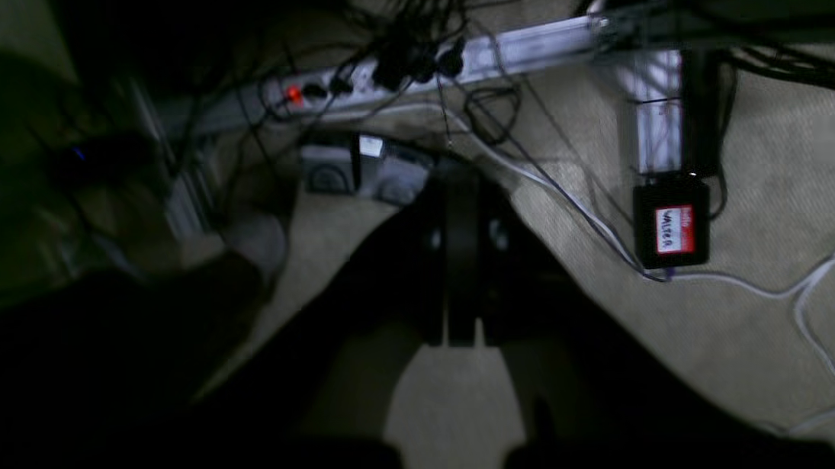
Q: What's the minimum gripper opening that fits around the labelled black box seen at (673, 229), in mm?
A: 106 mm
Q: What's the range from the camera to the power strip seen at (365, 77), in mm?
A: 588 mm
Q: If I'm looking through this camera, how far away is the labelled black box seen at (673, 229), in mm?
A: 616 mm
